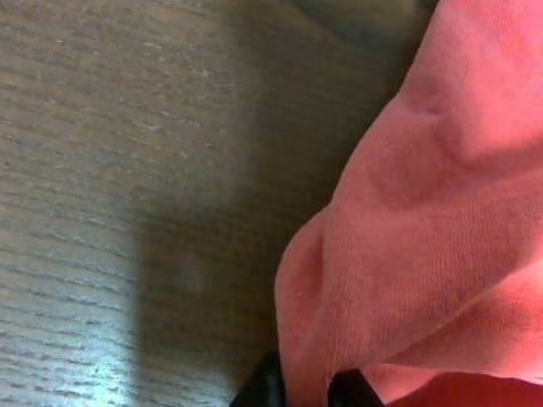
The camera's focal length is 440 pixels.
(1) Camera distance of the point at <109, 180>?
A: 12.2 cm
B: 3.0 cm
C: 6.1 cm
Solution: A: 12.2 cm
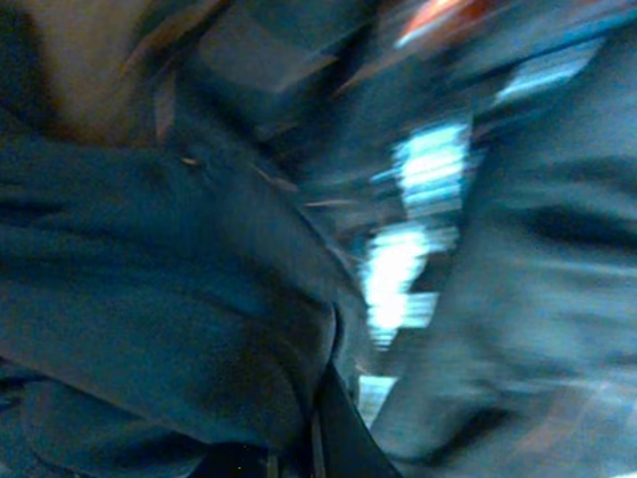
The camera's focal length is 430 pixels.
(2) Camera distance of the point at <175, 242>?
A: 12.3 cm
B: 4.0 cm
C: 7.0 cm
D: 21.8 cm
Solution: A: 12.3 cm
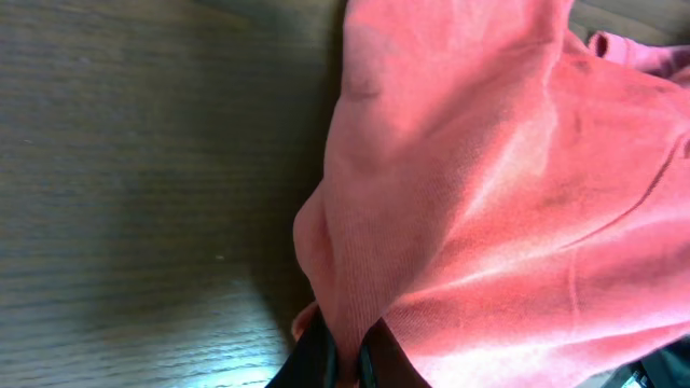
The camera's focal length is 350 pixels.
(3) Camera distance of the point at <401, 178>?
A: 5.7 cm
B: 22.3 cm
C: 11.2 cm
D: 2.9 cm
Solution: C: 11.2 cm
